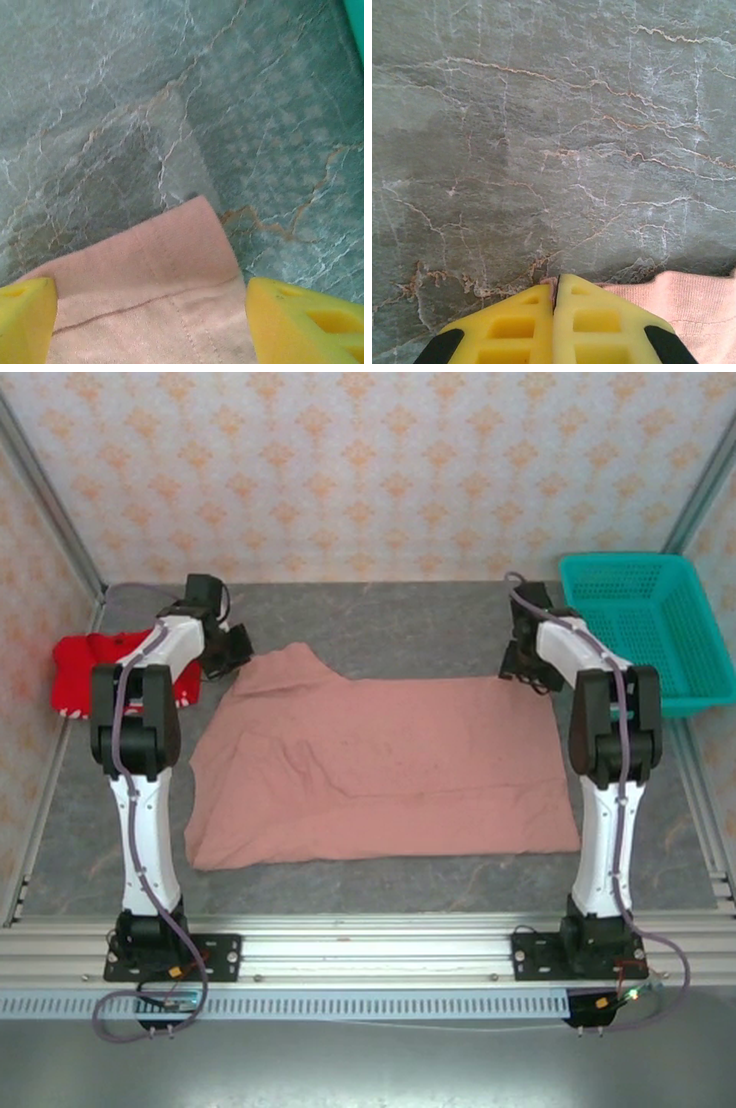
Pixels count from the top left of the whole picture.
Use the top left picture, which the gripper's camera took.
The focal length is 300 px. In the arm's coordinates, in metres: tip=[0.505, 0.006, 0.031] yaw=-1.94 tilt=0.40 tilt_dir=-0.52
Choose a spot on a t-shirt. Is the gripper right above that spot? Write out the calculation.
T-shirt: pixel (162, 288)
Going straight down, the gripper lands at: (150, 283)
Error right in the image ≈ 0.004 m
Error up in the image ≈ -0.002 m
Image right, in the arm's axes = (cos(yaw), sin(yaw)) = (cos(-1.94), sin(-1.94)) = (-0.361, -0.933)
Image up, in the arm's axes = (-sin(yaw), cos(yaw)) = (0.933, -0.361)
Move = error right · image right + error up · image up = 0.004 · (-0.361, -0.933) + (-0.002) · (0.933, -0.361) = (-0.003, -0.003) m
Target = tip + move = (0.505, 0.006) + (-0.003, -0.003) = (0.502, 0.003) m
Distance to move = √((-0.003)² + (-0.003)²) = 0.004 m
Lined up (within 0.02 m)? 0.004 < 0.02, so yes
